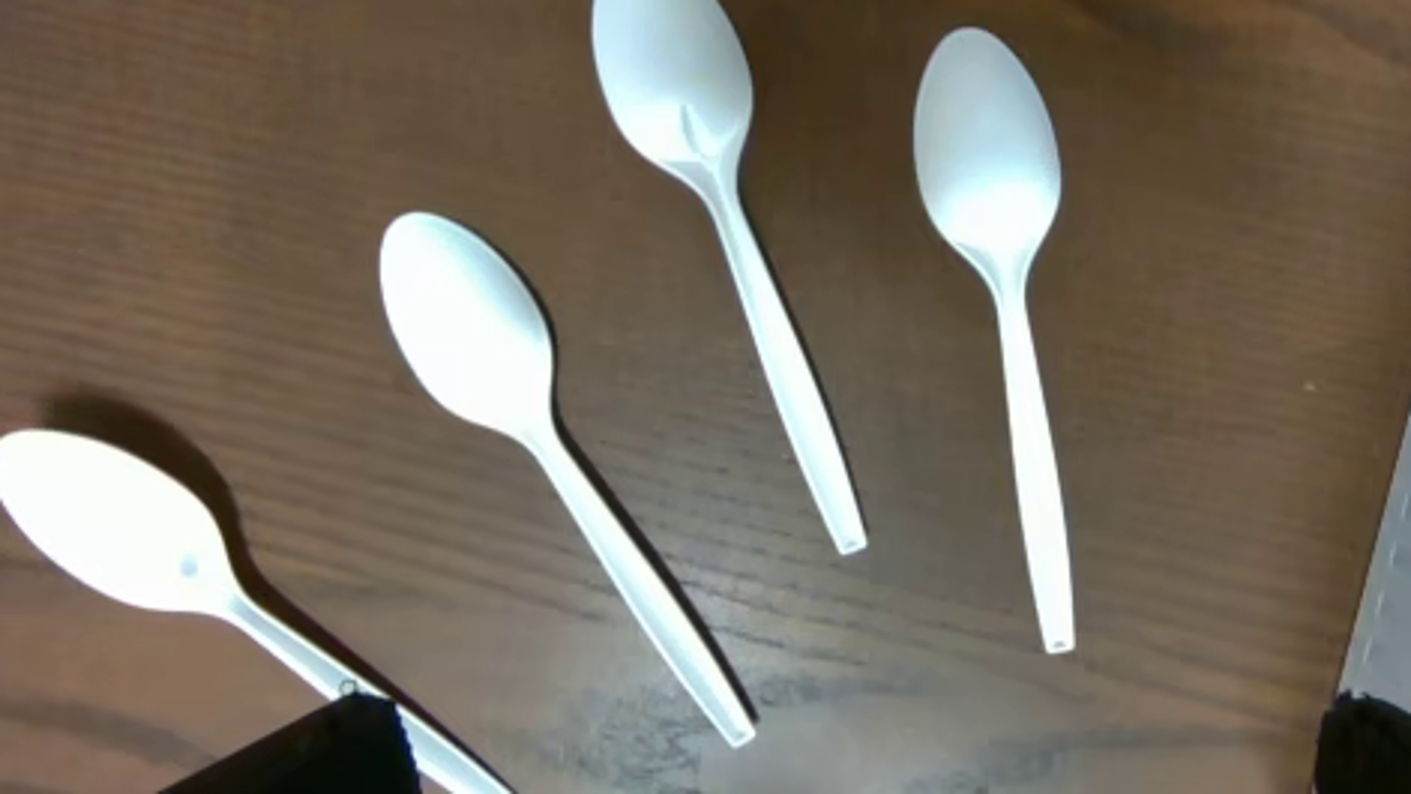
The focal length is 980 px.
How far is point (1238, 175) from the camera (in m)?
0.260
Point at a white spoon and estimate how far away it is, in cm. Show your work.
Location: (981, 124)
Edge pixels: (965, 30), (1068, 647)
Size in pixels = sqrt((1068 - 965)^2 + (647 - 30)^2) = 626 px
Real size: about 16.9 cm
Depth = focal length * real size / size in pixels = 980 * 16.9 / 626 = 26.5 cm
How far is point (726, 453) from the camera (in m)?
0.265
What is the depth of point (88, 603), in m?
0.267
